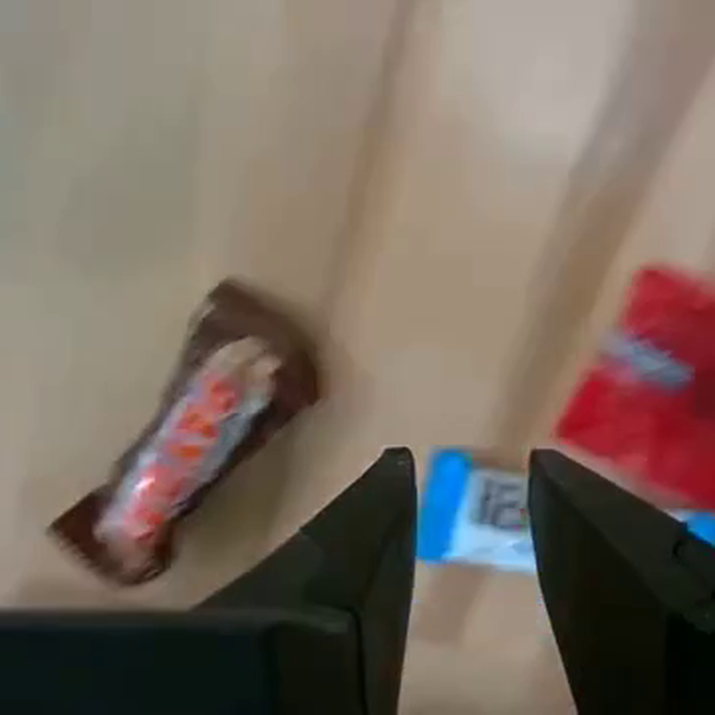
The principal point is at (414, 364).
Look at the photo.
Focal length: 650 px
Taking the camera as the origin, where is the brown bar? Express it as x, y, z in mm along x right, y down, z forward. [-61, 25, 173]
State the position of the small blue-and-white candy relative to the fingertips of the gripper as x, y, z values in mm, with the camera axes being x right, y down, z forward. [8, 28, 89]
